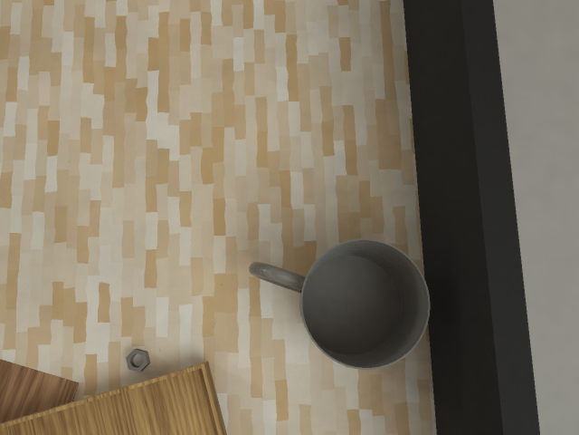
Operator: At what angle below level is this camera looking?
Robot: 80°
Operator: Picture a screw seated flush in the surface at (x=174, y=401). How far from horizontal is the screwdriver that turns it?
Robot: 90°
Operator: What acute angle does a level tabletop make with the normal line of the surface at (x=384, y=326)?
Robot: 90°
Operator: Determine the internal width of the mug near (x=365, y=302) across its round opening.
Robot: 8 cm
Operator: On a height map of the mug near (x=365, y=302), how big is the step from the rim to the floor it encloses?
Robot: 9 cm
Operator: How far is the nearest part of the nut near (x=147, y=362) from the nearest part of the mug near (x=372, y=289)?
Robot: 11 cm
